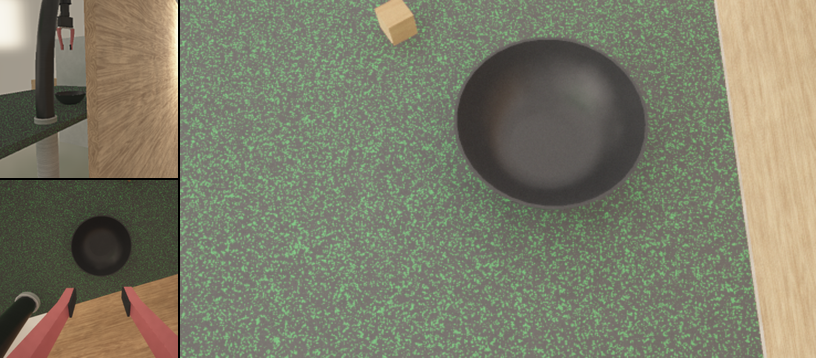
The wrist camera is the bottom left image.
From the camera, how far is point (42, 236)?
Answer:
41.4 cm
how far apart point (42, 236) and the bowl at (101, 245)
Answer:
19.7 cm
Could you estimate how far the bowl at (101, 245) is from the camera?
Answer:
41.2 cm
